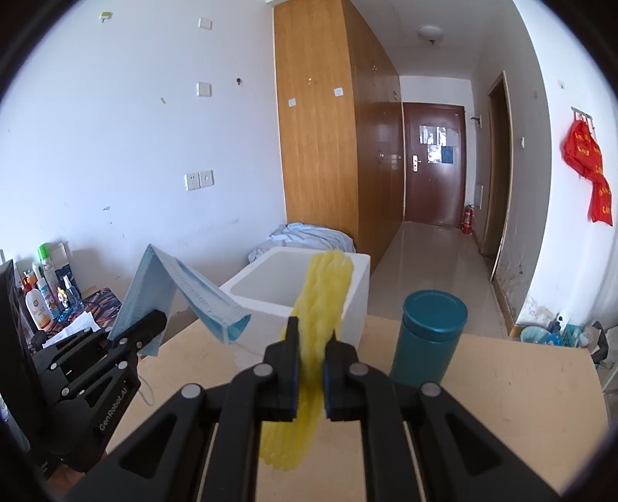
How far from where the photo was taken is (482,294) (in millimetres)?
1653

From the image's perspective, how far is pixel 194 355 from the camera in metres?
0.386

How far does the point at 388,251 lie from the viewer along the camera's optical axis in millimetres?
2588

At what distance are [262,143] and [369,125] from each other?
2.680ft

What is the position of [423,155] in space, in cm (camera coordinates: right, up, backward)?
(178.5, 167.1, -312.1)

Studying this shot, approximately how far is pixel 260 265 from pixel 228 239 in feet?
3.543

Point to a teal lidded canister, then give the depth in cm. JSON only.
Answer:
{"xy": [429, 340], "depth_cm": 23.1}

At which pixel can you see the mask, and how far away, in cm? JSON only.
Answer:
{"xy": [185, 286], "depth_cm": 15.3}

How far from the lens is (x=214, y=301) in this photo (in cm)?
15.4

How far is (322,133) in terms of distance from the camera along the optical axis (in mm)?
1412

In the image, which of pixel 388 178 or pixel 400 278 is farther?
pixel 388 178

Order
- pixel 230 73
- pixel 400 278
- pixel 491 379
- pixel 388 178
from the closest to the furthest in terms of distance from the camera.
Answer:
pixel 491 379, pixel 230 73, pixel 400 278, pixel 388 178

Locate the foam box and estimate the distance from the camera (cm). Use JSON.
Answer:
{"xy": [270, 286], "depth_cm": 38.1}

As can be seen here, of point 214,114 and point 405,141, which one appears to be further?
point 405,141

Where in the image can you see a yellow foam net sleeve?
[321,301]

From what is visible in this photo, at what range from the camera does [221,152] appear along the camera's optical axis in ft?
3.810

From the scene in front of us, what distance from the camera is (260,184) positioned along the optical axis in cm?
149.9

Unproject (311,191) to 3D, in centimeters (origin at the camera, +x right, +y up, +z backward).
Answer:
(1.3, 51.1, -164.3)

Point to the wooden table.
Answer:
(502,386)

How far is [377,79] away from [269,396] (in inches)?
95.28

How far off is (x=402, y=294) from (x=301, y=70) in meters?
1.870

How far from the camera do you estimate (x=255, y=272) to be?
0.348 metres
